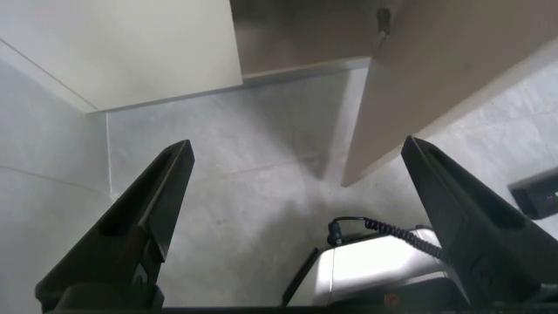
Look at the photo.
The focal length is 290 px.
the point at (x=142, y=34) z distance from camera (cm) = 53.0
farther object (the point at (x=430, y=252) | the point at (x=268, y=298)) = point at (x=268, y=298)
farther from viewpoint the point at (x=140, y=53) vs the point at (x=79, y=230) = point at (x=79, y=230)
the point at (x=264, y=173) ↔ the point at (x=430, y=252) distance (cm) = 47.0
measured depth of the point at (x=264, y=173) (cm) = 84.6
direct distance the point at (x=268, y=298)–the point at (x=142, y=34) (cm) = 68.1
